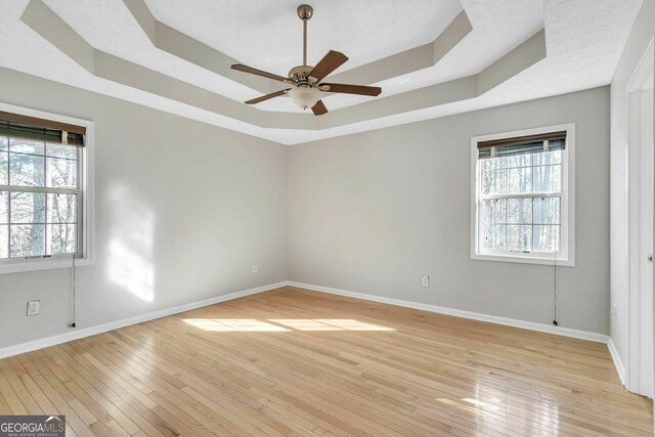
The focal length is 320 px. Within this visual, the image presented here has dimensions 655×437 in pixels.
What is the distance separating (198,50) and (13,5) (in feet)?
4.48

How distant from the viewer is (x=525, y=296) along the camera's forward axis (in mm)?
3596

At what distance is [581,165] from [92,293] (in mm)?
5221

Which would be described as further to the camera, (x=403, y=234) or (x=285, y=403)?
(x=403, y=234)

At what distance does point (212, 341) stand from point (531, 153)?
397 cm

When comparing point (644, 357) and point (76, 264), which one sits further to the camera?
point (76, 264)

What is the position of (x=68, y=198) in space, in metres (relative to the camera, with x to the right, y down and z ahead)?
(-2.65, -0.21, 3.31)

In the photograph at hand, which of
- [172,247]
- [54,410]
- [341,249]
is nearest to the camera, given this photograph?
[54,410]

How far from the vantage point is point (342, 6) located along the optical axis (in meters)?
2.58

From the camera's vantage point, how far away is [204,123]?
443 cm

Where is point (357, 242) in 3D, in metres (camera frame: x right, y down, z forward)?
(0.47, 0.36, 4.99)

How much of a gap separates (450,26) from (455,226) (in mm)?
2240

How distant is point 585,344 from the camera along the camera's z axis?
3.15 meters

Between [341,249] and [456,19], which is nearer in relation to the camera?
[456,19]

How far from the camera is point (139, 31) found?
2.57m

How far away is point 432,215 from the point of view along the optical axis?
426cm

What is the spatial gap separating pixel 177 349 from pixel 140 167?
6.94ft

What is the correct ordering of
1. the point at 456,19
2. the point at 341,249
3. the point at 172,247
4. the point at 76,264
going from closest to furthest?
the point at 456,19 < the point at 76,264 < the point at 172,247 < the point at 341,249

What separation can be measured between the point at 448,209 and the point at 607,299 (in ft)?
5.85

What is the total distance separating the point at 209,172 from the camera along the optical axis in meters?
4.52

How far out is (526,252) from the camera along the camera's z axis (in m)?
3.69

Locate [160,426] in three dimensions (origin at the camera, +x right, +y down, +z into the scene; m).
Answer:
(-1.00, 1.24, 1.93)

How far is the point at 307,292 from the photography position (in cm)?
534
